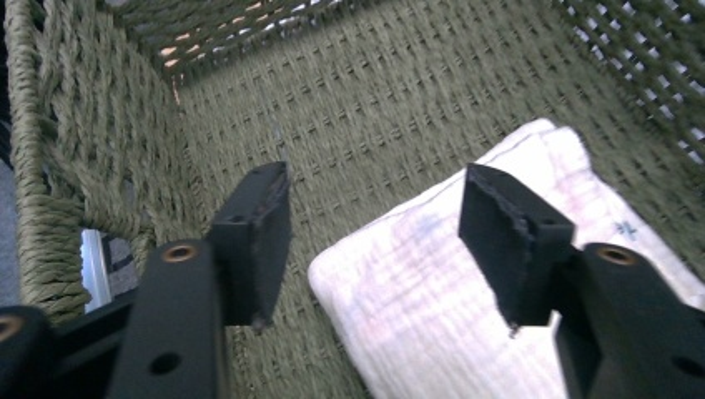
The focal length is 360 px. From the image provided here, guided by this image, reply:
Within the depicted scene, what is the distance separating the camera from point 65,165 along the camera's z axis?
118 mm

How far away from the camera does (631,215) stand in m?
0.165

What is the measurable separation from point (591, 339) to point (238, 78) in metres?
0.241

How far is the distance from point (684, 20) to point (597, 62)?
5.0 cm

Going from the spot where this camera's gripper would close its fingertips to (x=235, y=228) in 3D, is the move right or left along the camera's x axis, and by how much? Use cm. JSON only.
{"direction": "left", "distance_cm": 3.4}

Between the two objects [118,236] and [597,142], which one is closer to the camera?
[118,236]

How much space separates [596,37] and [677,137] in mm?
70

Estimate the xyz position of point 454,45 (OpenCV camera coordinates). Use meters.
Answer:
(0.065, -0.098, 0.229)

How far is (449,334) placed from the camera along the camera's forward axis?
0.510 feet

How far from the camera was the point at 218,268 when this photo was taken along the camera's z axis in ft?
0.245

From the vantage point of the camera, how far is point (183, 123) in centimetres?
23.9

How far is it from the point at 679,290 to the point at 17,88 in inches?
10.23

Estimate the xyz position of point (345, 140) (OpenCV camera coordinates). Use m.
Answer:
(-0.005, -0.036, 0.218)

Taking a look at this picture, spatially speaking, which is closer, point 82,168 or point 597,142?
point 82,168

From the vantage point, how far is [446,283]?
0.529 ft

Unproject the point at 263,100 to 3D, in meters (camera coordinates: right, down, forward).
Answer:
(-0.058, -0.065, 0.236)

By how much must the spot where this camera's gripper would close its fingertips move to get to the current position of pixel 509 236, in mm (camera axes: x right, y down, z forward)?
(25, 6, -33)

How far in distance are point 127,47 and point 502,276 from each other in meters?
0.223

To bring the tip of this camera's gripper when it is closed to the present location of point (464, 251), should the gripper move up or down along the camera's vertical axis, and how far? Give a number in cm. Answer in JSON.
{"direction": "down", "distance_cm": 2.1}

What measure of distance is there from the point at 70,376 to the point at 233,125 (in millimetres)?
191

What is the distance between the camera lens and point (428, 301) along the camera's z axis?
0.160 metres

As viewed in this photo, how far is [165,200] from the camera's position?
17.8 centimetres

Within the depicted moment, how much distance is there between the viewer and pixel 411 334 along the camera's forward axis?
15.7cm

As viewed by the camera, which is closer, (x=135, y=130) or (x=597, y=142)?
(x=135, y=130)

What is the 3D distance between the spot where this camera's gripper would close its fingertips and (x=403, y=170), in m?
0.099

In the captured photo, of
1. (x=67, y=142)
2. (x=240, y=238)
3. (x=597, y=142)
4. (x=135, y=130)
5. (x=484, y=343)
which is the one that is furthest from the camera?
(x=597, y=142)

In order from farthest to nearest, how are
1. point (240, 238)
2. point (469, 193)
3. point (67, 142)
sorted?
point (67, 142), point (469, 193), point (240, 238)
